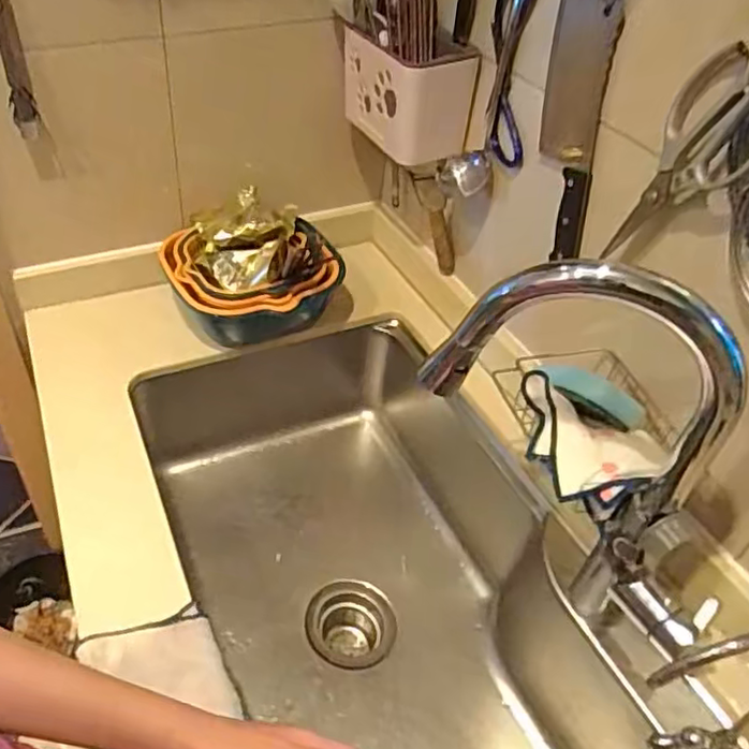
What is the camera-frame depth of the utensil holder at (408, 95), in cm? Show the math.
Opposite edges: (346, 25), (460, 152)
Actual size across the view ≈ 22.2 cm
Apparent size = sqrt((460 - 346)^2 + (152 - 25)^2) = 171 px
Focal length ≈ 670 px
Distance from the camera = focal length * actual size / apparent size = 670 * 22.2 / 171 = 87.0 cm
